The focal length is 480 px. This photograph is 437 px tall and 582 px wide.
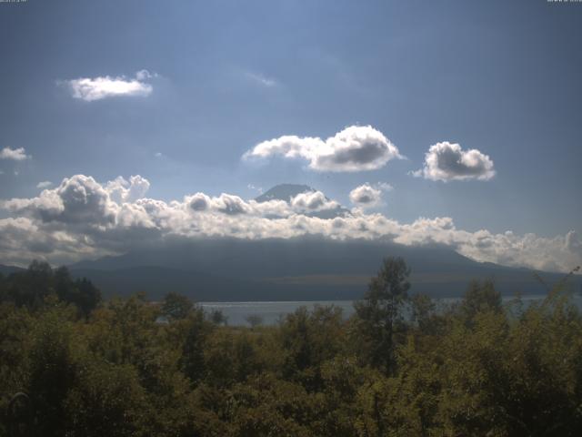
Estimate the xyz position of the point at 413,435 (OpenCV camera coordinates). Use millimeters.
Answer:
(3277, 5812, 12781)

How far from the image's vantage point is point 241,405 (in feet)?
53.7

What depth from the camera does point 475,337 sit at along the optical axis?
42.2 ft

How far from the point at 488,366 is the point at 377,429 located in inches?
147

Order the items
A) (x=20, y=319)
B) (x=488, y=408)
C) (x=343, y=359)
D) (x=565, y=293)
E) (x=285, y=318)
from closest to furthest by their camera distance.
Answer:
(x=488, y=408) → (x=565, y=293) → (x=343, y=359) → (x=20, y=319) → (x=285, y=318)

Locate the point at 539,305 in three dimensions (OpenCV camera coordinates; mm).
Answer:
(7703, 2690, 14773)

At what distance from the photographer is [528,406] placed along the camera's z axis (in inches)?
465

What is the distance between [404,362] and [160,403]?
32.4ft

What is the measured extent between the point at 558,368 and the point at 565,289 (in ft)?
10.1

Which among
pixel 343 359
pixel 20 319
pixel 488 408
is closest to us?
pixel 488 408

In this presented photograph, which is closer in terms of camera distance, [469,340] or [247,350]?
[469,340]

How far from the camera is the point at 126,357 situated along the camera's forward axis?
22766 mm

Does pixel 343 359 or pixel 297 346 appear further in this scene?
pixel 297 346

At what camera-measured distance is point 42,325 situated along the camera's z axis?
15.7 metres

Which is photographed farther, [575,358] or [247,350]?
[247,350]

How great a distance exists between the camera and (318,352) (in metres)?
32.4

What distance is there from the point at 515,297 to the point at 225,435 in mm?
12219

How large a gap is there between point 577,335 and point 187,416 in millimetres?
12959

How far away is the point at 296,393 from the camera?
17.1 meters

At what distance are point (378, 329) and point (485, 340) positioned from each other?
31754 millimetres

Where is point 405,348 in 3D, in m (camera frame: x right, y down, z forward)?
(4.26, 4.84, 17.80)

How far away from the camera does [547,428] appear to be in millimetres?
11336

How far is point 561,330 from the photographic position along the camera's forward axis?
13594mm
